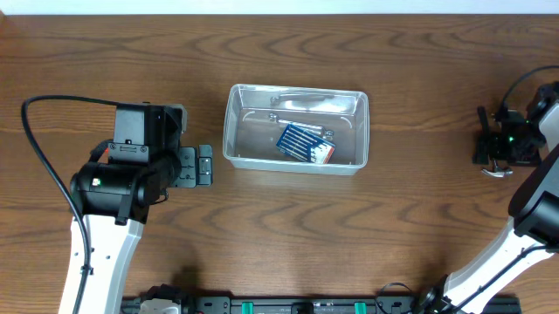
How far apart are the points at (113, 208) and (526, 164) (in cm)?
82.1
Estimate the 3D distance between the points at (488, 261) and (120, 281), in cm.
51.8
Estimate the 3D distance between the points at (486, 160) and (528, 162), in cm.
8.2
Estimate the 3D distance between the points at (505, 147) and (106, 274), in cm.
79.1
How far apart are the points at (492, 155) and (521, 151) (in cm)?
5.6
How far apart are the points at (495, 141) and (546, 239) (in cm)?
34.5
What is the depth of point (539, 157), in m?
0.838
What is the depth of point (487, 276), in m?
0.612
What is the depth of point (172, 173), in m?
0.577
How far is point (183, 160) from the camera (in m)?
0.613
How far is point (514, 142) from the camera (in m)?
0.804
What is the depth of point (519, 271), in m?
0.585
